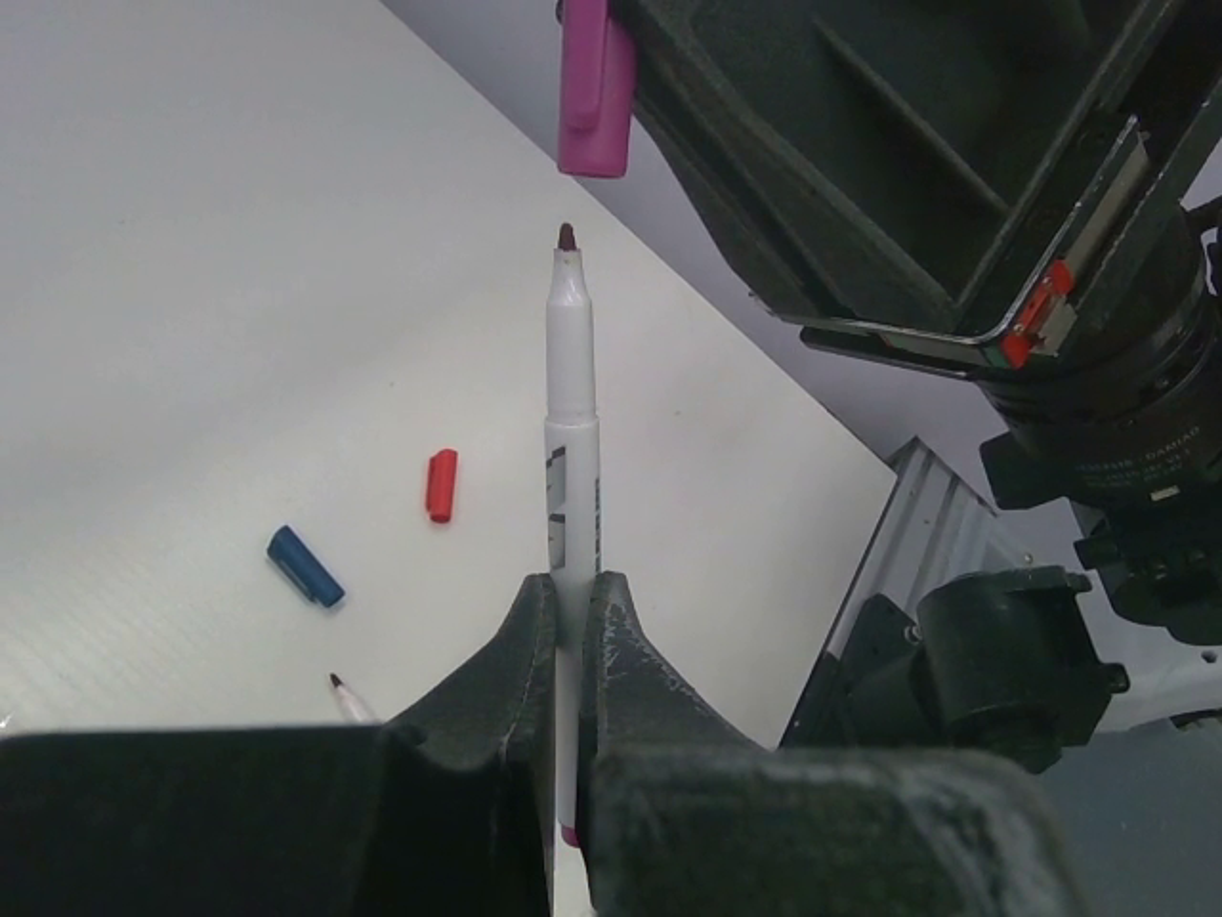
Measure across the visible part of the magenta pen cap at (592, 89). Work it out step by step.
True size ≈ 1.1 cm
Edges: (560, 89), (634, 89)
Size in the image = 634 − 560 = 74 px
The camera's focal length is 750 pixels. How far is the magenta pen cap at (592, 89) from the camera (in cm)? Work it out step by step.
Depth = focal length × true size ÷ size in the image = 750 × 1.1 ÷ 74 = 11.1 cm
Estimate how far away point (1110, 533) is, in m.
0.235
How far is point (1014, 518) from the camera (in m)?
0.642
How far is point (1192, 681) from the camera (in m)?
0.314
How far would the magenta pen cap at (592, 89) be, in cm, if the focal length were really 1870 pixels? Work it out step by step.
Depth = focal length × true size ÷ size in the image = 1870 × 1.1 ÷ 74 = 27.8 cm
